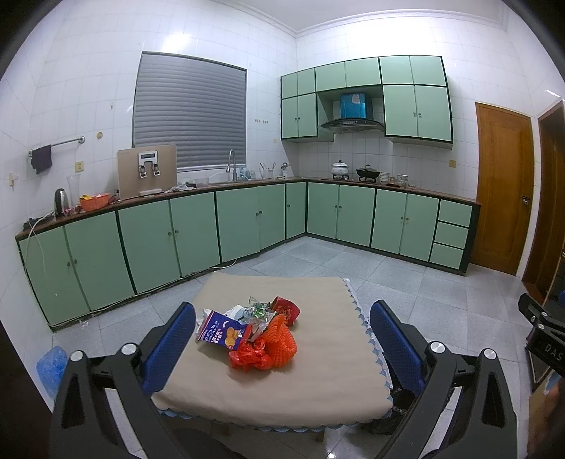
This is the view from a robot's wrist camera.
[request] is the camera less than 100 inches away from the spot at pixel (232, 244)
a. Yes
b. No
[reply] a
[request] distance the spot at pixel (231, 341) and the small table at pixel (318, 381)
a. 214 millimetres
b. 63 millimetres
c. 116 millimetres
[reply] a
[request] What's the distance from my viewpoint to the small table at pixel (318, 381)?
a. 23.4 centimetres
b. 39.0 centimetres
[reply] b
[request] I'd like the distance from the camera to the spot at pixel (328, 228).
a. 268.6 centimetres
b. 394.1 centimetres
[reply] a
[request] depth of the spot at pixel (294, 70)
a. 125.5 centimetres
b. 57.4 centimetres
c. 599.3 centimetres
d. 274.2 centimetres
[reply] d
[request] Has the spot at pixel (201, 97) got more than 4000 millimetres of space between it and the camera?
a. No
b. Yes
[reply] a
